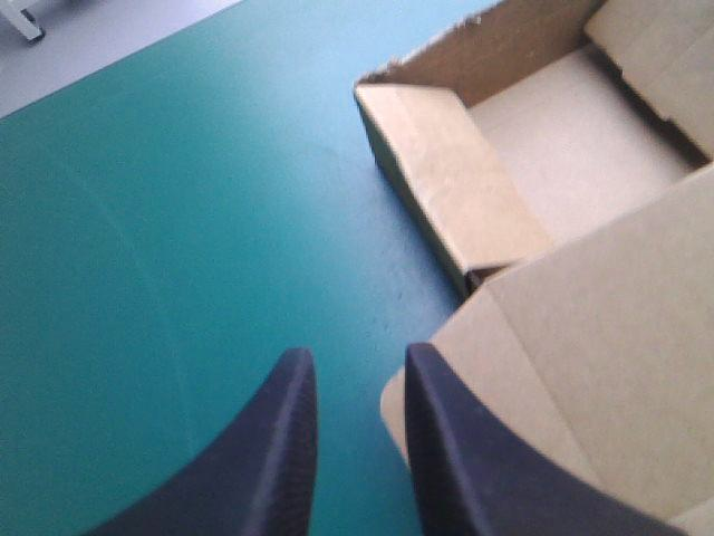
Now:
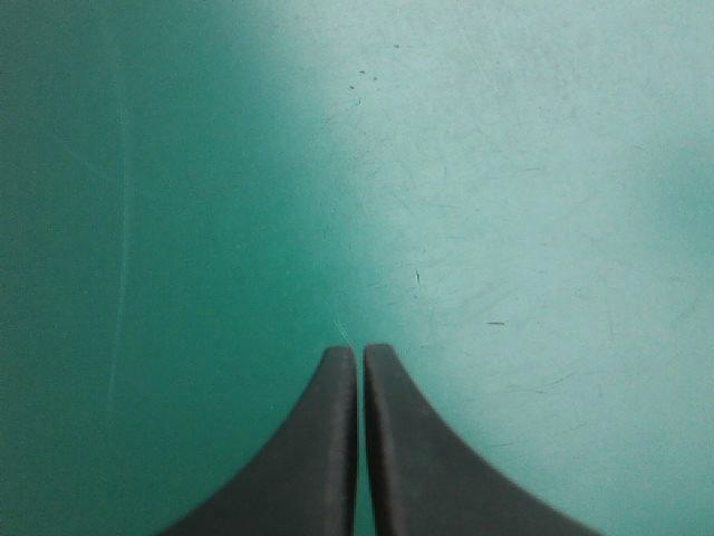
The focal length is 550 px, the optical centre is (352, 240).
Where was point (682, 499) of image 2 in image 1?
out of view
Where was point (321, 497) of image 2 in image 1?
on the gripper
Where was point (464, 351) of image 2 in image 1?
out of view
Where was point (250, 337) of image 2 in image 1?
out of view
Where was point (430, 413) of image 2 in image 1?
on the gripper
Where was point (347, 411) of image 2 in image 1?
on the gripper
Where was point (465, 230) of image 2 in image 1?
hidden
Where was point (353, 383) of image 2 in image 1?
on the gripper
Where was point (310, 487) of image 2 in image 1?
on the gripper
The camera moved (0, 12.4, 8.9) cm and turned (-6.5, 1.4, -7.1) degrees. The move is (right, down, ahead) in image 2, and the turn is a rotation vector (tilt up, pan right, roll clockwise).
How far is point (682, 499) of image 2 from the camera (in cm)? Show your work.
Match in image 1: out of view, so can't triangulate
Estimated depth: about 26.3 cm
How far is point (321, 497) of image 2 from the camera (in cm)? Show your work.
Match in image 1: it moves with the camera, so can't triangulate
Estimated depth: about 6.6 cm
